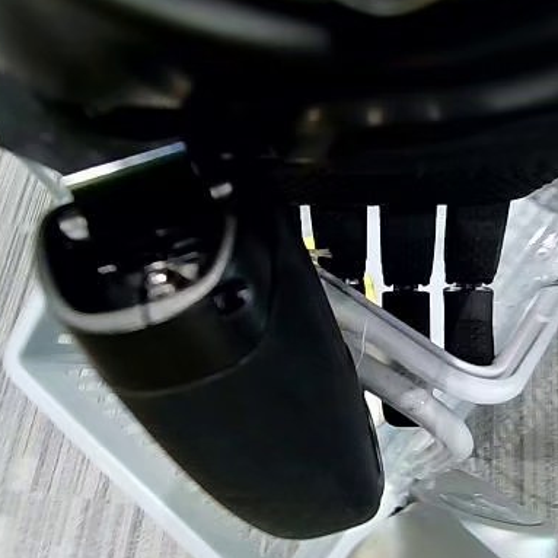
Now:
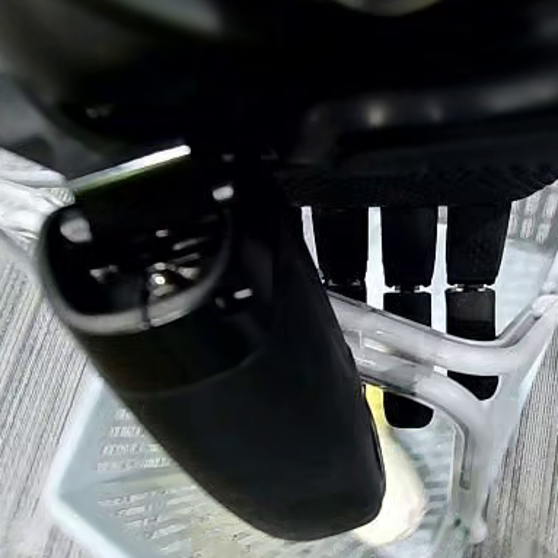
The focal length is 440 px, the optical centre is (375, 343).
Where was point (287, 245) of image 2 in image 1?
on the gripper
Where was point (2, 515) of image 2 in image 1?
out of view
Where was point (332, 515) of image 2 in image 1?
on the gripper
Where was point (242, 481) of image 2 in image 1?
on the gripper
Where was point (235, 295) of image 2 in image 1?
on the gripper
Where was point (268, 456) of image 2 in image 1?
on the gripper
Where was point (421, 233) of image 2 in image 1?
on the gripper
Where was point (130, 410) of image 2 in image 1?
on the gripper
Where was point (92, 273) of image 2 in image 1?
on the gripper
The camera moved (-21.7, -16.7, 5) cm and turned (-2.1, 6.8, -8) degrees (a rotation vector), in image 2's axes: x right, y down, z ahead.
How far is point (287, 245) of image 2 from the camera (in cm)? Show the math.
Match in image 1: it moves with the camera, so can't triangulate
Depth: about 6.0 cm
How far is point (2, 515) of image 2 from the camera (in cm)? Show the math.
Match in image 1: out of view, so can't triangulate
Depth: about 63.1 cm
